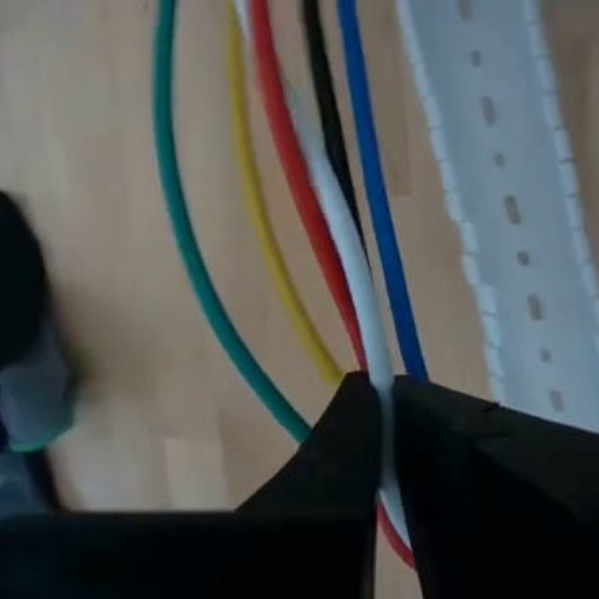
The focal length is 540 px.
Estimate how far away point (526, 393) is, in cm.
28.2
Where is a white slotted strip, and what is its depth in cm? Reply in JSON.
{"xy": [475, 40], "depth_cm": 25.9}
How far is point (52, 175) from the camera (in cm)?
34.8
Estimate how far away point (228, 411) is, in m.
0.341
